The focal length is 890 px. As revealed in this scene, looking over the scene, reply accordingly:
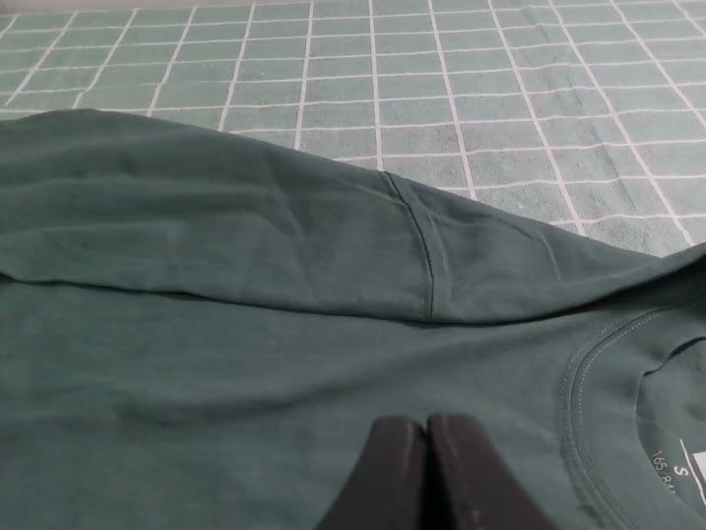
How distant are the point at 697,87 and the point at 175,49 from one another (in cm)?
36.6

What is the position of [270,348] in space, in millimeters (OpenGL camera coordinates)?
(-34, -34, -367)

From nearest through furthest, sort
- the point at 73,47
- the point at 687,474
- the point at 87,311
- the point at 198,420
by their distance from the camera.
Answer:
the point at 687,474
the point at 198,420
the point at 87,311
the point at 73,47

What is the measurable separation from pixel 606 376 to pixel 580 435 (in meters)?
0.034

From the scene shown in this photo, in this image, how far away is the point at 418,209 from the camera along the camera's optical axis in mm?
431

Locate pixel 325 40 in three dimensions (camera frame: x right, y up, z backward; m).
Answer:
(-0.020, 0.166, -0.659)

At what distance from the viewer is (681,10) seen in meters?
0.668

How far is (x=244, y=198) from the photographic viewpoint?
451mm

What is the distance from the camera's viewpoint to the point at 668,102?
538mm

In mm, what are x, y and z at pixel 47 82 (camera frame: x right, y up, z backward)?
(-208, 125, -621)

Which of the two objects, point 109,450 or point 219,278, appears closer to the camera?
point 109,450

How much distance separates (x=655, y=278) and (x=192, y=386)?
0.639ft

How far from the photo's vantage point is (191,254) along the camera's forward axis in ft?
1.384

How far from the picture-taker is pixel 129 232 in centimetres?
43.7

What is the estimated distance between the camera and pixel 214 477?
313 millimetres

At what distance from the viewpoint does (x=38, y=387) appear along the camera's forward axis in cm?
35.6

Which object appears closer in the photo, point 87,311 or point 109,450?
point 109,450

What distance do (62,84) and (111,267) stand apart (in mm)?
250

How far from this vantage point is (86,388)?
0.354 meters

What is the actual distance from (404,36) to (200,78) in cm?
15.4

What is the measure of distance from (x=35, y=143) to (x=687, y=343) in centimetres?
36.6

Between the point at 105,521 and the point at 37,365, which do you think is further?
the point at 37,365

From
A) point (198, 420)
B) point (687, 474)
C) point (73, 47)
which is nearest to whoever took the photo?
point (687, 474)
